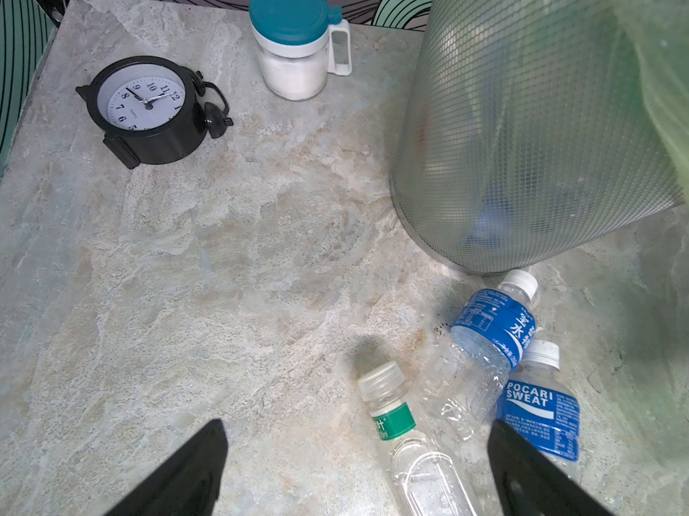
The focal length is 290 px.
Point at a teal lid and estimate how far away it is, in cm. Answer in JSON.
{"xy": [292, 22], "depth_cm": 30.3}
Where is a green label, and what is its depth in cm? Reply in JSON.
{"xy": [393, 423], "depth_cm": 23.4}
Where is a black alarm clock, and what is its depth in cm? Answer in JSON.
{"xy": [143, 95], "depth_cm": 31.9}
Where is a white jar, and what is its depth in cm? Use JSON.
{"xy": [295, 67], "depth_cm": 33.3}
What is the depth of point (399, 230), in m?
0.34
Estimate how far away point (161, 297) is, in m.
0.29
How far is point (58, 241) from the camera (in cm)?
29.1
